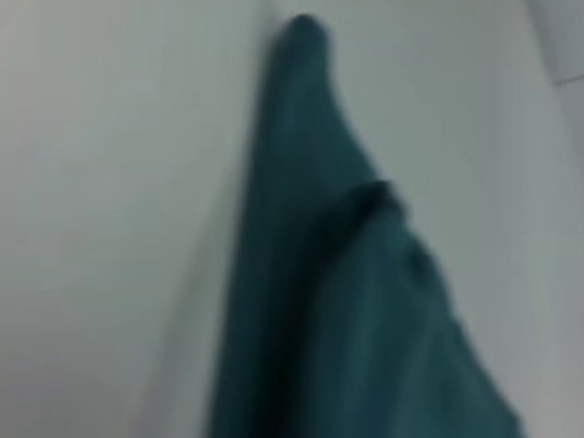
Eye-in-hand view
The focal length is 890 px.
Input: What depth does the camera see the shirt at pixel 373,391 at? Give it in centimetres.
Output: I'd estimate 27.2 centimetres.
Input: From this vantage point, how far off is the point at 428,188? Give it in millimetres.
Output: Around 432 millimetres.
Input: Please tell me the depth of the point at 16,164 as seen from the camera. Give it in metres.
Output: Maybe 0.162 metres.
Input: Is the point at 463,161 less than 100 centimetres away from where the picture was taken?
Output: yes
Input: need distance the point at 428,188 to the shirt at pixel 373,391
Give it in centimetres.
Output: I'd say 17.7 centimetres.
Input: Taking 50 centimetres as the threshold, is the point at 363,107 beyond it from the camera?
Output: no
